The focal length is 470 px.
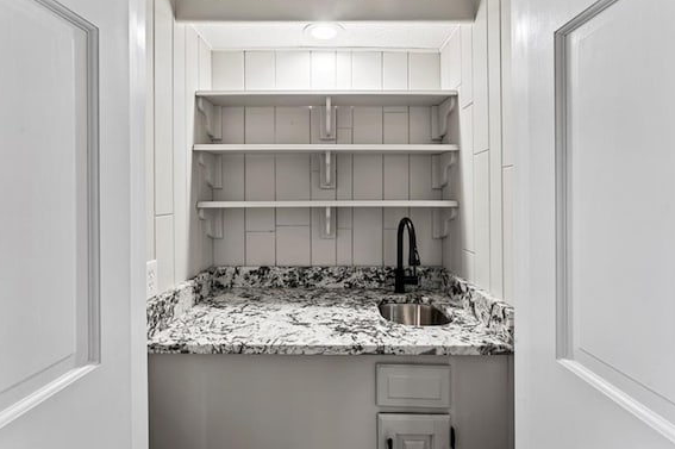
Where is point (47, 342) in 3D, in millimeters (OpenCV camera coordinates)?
(-324, 131, 514)

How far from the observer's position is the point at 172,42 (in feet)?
5.29

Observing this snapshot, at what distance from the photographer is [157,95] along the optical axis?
145 cm

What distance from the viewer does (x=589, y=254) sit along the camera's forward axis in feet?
1.89

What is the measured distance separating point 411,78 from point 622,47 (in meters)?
1.62

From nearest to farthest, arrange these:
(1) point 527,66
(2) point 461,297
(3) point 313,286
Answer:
(1) point 527,66, (2) point 461,297, (3) point 313,286

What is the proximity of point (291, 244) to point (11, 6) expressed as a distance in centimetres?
166

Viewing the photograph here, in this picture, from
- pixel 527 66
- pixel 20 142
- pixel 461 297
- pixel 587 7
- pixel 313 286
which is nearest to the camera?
pixel 20 142

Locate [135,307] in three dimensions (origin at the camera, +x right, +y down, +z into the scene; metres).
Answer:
(-0.31, 0.13, 0.71)

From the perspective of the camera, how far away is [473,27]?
1698mm

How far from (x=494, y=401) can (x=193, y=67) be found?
1.57m

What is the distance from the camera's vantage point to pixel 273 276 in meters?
2.06

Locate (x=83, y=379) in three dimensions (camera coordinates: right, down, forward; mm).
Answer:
(-317, 193, 577)

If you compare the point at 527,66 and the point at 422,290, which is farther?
the point at 422,290

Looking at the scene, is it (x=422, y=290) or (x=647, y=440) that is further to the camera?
(x=422, y=290)

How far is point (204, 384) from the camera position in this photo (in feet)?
4.32

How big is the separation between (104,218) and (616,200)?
0.62 meters

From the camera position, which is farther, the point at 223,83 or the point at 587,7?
the point at 223,83

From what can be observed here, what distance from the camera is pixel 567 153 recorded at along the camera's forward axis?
62 centimetres

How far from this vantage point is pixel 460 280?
1776 millimetres

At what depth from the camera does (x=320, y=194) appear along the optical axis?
6.82 feet

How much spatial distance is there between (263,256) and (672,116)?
70.0 inches

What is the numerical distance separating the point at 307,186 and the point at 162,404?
3.55 feet
